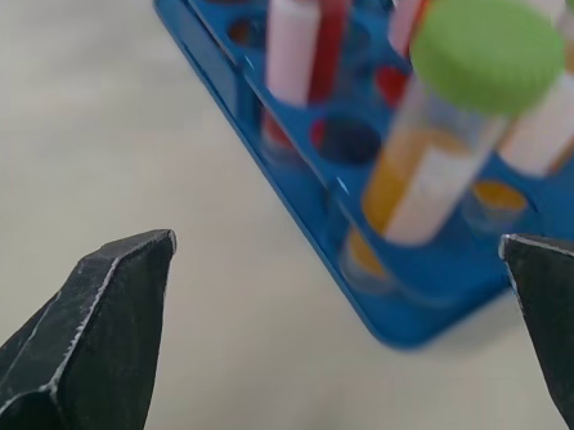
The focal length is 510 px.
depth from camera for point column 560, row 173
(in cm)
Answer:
Roughly 18 cm from the viewpoint.
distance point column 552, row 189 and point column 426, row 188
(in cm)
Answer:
approx 7 cm
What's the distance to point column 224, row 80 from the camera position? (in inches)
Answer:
Depth: 9 in.
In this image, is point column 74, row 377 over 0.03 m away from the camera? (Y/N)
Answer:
Y.
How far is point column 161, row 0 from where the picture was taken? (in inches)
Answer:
Roughly 11 in.
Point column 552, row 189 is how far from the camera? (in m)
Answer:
It's 0.18 m away.
